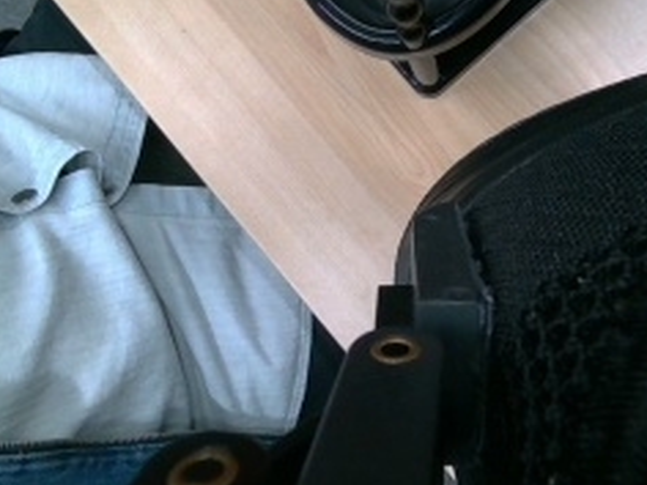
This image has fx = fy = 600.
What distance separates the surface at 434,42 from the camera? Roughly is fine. Approx. 282 millimetres.
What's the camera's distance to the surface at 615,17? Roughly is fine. Approx. 352 millimetres.
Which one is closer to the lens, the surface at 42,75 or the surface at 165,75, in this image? The surface at 165,75.
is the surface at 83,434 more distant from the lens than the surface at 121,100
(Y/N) N.
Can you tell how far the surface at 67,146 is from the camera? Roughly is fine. Approx. 431 millimetres.
